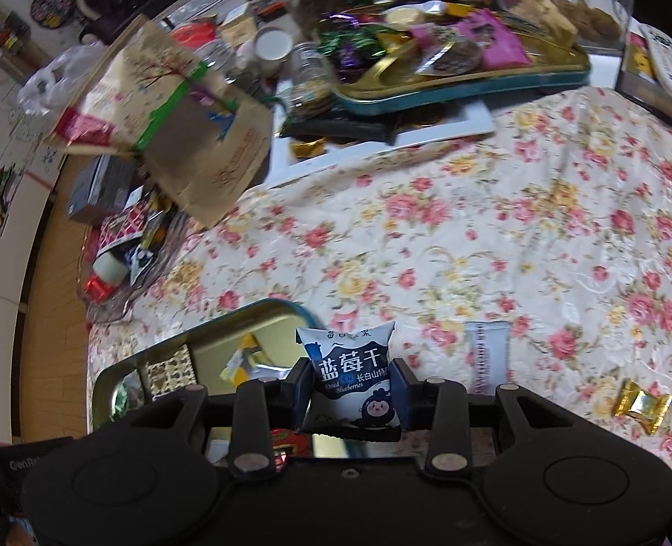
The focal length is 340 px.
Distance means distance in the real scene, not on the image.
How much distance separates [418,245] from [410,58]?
0.184 m

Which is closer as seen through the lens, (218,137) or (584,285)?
(584,285)

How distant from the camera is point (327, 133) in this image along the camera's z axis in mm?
323

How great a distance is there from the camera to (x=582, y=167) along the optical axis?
0.232m

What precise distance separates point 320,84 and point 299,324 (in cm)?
24.7

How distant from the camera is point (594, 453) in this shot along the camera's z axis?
0.046 metres

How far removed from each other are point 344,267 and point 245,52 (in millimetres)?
300

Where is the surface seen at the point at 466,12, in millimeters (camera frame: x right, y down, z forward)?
(136, -287, 265)

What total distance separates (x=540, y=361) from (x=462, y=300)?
0.250 feet

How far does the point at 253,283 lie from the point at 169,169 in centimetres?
14.8

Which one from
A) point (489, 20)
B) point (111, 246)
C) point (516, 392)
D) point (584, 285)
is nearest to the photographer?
point (516, 392)

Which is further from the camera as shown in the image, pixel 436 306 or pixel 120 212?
pixel 120 212

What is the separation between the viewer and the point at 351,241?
29.1 centimetres

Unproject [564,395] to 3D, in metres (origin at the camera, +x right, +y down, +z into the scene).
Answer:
(0.160, 0.086, 0.186)

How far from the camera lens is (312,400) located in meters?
0.128

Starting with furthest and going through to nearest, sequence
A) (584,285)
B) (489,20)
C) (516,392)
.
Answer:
(489,20) → (584,285) → (516,392)

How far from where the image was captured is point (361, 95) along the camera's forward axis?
27.2cm

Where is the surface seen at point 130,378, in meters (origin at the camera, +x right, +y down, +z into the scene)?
(-0.233, 0.115, 0.316)

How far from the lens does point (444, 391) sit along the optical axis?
0.088m

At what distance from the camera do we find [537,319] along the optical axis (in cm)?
21.4

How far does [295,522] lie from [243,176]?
0.342m

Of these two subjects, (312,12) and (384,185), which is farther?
(312,12)

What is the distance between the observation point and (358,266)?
28.1 centimetres
